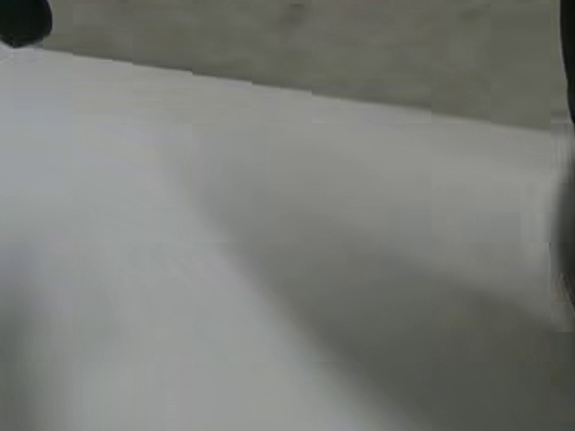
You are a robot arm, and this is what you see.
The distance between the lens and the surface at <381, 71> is 30 inches.
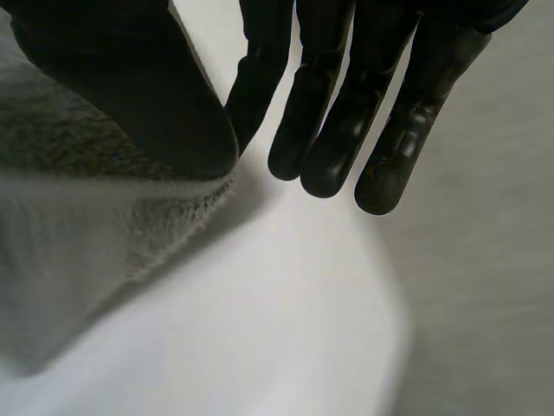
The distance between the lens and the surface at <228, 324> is 13 inches.
